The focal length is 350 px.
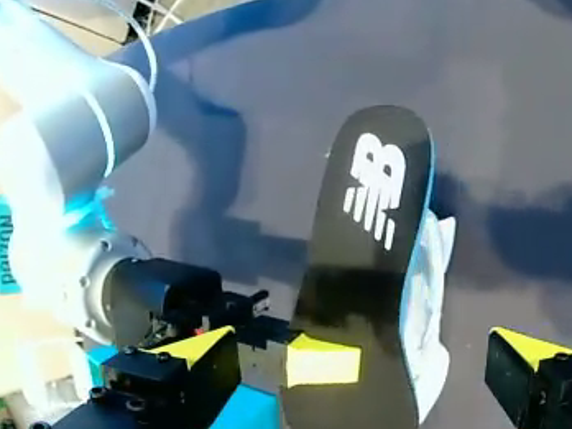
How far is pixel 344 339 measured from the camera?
0.595 feet

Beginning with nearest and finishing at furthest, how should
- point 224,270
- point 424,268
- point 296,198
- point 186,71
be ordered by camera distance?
point 424,268
point 296,198
point 224,270
point 186,71

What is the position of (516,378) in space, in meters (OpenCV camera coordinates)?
(0.061, 0.048, 0.073)

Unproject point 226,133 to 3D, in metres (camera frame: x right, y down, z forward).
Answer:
(-0.098, -0.125, 0.538)

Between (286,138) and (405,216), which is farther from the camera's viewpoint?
(286,138)

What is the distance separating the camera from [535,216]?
0.320m

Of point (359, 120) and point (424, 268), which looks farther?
point (424, 268)

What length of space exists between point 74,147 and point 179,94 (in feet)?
1.306

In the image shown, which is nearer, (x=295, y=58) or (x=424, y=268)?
(x=424, y=268)

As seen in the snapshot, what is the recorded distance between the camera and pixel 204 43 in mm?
573

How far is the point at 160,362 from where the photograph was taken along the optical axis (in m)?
0.082

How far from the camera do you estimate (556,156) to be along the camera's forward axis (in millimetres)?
304

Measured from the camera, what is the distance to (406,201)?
170mm

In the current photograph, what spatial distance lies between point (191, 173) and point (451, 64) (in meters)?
0.433

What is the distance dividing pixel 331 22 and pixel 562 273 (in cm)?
46.0

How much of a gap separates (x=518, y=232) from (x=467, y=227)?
6.2 centimetres

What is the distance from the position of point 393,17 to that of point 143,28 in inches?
83.88

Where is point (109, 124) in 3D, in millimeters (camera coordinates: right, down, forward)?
(-155, -73, 263)

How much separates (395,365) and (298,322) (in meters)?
0.060

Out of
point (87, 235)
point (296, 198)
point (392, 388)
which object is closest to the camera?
point (392, 388)

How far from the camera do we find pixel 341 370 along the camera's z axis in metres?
0.179

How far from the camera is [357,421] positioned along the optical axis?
18.1cm

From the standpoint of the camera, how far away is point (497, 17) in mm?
331
